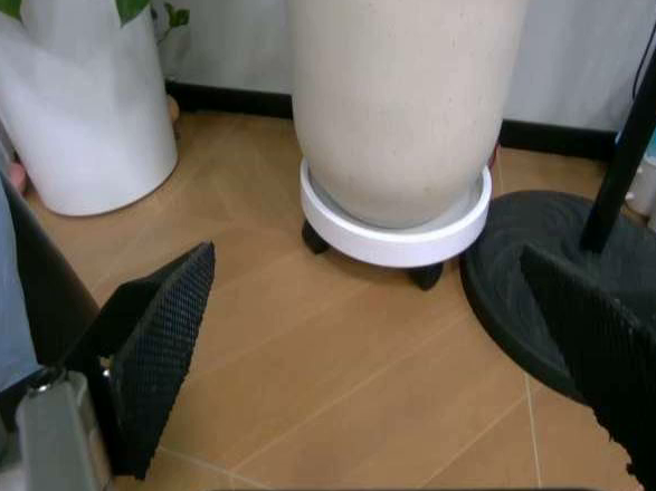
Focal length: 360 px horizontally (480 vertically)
<question>Need to know the nearer one: the point at (94, 231) or the point at (47, 20).
A: the point at (94, 231)
B: the point at (47, 20)</question>
<answer>B</answer>
<question>What is the depth value of the point at (376, 145)?
A: 80.8cm
B: 54.8cm</question>
<answer>B</answer>
<question>At what distance from the camera does the point at (501, 286) appear?
A: 123.3cm
B: 64.0cm</question>
<answer>B</answer>
<question>For this image, determine the depth of the point at (580, 465).
A: 32.7cm
B: 14.6cm
C: 21.8cm
D: 48.9cm</question>
<answer>D</answer>
<question>Of the two, the point at (514, 225) and the point at (249, 154), which one is farther back?
A: the point at (249, 154)
B: the point at (514, 225)</question>
<answer>A</answer>
<question>I'm wondering how far the point at (514, 225) is from the point at (249, 154).
A: 145.2cm
B: 70.0cm
C: 301.0cm</question>
<answer>B</answer>
<question>how far away is the point at (47, 20) from the point at (376, 145)
A: 312.1cm
B: 183.7cm
C: 108.2cm
D: 63.7cm</question>
<answer>D</answer>
